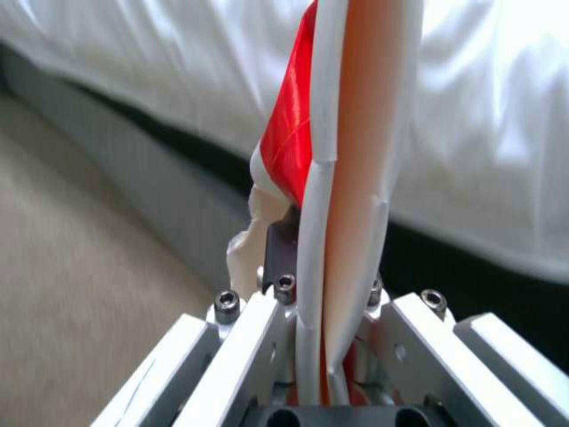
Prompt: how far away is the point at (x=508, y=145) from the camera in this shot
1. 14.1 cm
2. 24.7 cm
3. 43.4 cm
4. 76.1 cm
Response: 2

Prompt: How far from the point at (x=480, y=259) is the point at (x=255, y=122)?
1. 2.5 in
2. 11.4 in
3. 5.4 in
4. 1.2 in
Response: 2

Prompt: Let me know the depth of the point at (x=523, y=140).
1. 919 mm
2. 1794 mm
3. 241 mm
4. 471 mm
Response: 3

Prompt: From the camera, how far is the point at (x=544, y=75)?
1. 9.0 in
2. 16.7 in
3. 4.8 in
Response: 1

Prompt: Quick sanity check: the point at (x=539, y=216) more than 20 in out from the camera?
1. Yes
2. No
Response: 2

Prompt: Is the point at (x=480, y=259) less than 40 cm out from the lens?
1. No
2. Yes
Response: 2

